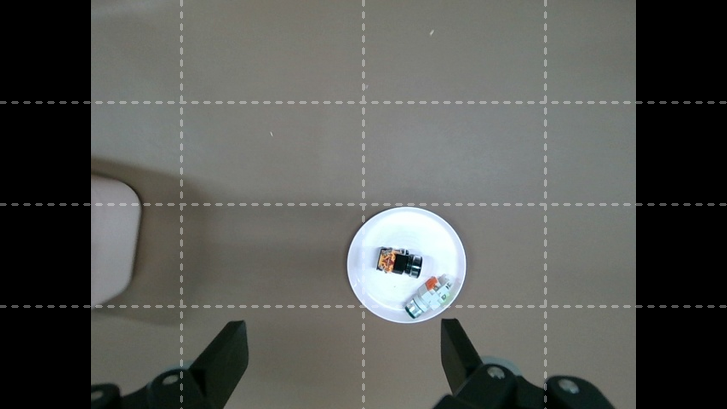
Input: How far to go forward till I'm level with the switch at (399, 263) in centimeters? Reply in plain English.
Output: Estimated 33.3cm.
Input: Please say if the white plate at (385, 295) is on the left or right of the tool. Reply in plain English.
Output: Going by the photo, right.
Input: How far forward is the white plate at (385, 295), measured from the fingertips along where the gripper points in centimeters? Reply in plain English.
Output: About 35.9cm, forward only.
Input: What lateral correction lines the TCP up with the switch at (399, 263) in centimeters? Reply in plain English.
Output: Roughly 6.6cm right for the switch at (399, 263).
